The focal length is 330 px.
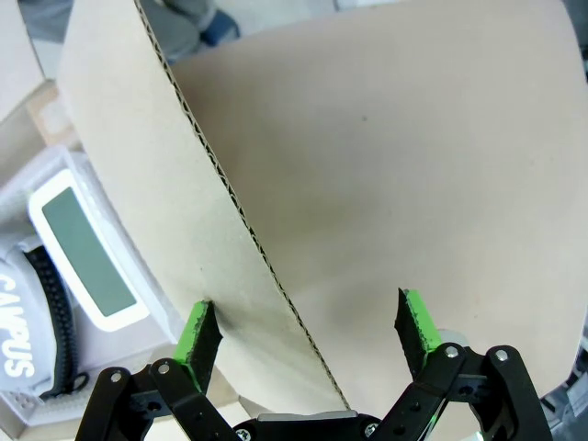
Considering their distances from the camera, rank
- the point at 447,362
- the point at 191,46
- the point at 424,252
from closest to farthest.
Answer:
the point at 447,362 < the point at 191,46 < the point at 424,252

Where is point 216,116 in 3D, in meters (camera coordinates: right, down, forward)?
(-0.065, -0.092, 0.262)

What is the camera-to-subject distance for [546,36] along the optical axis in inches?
9.83

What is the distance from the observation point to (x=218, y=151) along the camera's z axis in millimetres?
271

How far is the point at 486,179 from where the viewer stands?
0.292 metres

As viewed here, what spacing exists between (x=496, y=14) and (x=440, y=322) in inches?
13.16

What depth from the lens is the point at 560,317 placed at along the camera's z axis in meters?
0.356

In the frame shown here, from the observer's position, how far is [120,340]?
300 millimetres

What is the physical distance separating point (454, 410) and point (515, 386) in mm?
410

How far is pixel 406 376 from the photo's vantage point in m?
0.353

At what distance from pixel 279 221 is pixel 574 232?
370 mm

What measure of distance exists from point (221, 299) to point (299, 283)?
174mm

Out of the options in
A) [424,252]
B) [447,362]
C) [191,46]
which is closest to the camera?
[447,362]

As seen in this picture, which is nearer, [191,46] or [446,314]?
[191,46]

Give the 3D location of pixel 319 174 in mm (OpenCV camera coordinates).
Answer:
(21, -45, 282)

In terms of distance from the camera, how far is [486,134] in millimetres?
279

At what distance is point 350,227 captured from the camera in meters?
0.297

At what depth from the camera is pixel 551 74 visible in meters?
0.262

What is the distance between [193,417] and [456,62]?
12.77 inches

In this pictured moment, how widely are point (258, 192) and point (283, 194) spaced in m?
0.021

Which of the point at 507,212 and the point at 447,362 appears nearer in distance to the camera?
the point at 447,362

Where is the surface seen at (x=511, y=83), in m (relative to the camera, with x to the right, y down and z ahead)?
(0.218, -0.145, 0.265)
